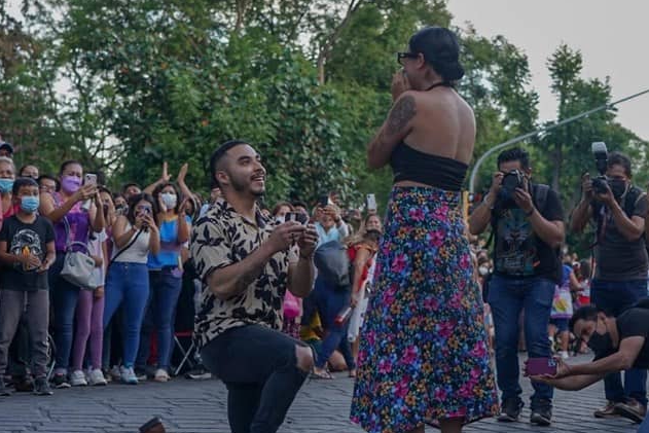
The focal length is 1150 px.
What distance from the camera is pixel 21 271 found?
1026 centimetres

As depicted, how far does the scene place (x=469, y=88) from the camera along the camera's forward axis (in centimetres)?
5312

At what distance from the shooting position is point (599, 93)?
2250 inches

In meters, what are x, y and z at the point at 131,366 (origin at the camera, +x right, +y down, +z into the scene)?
(-2.03, 1.57, 12.03)

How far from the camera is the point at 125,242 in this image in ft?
39.6

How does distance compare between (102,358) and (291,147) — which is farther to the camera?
(291,147)

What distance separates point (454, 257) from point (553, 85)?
55.2 m

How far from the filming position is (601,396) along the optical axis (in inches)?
449

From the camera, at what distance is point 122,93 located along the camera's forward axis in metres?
22.2

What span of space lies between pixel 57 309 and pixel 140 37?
473 inches

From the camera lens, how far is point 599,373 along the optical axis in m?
7.02

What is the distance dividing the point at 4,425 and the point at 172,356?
240 inches

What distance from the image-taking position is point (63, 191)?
11764mm

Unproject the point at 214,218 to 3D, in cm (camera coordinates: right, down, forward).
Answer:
(-54, 1, 567)

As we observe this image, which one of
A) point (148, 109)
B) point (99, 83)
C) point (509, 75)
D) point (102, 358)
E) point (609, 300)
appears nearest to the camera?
point (609, 300)

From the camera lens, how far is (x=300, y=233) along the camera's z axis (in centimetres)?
533

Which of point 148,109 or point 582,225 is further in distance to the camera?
point 148,109

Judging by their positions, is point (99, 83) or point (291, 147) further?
point (99, 83)

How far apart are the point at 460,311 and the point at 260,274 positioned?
975 mm

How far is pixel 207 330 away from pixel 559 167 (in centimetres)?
5351

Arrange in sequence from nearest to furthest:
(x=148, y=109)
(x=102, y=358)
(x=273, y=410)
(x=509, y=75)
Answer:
(x=273, y=410), (x=102, y=358), (x=148, y=109), (x=509, y=75)

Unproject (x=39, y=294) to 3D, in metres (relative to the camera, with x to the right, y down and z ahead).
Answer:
(-2.58, 0.71, 10.41)

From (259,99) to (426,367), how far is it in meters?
16.1
